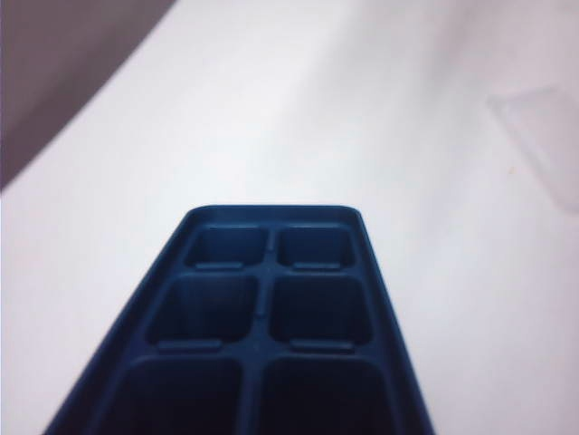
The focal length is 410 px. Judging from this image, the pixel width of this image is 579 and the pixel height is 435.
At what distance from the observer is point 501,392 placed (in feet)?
0.816

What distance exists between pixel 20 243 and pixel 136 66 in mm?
190

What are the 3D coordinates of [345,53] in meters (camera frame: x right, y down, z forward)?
(0.046, -0.157, 0.391)

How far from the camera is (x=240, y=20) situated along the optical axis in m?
0.418

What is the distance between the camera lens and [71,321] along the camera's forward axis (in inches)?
10.81

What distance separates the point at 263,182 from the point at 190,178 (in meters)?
0.059

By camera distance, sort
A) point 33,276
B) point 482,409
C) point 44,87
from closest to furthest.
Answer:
point 482,409 → point 33,276 → point 44,87

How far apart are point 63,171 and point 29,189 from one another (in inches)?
1.13

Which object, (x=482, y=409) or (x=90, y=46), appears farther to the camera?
(x=90, y=46)

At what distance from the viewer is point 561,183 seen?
0.316 metres

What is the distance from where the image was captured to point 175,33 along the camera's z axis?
1.344 feet

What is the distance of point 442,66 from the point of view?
37.8 centimetres

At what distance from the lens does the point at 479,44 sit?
0.391m

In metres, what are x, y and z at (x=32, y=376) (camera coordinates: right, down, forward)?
(-0.166, 0.099, 0.258)

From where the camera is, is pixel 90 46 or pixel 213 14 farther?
pixel 90 46

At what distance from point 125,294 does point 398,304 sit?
0.608 feet

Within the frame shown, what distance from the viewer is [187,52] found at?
1.302 feet

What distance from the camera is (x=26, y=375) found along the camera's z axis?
0.259 meters

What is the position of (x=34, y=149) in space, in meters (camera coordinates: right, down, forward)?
(-0.488, -0.129, 0.767)

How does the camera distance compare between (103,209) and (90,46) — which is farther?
(90,46)

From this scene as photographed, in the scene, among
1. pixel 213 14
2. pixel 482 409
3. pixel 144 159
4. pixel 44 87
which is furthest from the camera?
pixel 44 87

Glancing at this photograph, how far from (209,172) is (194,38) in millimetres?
163

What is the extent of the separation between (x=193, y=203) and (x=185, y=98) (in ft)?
0.365
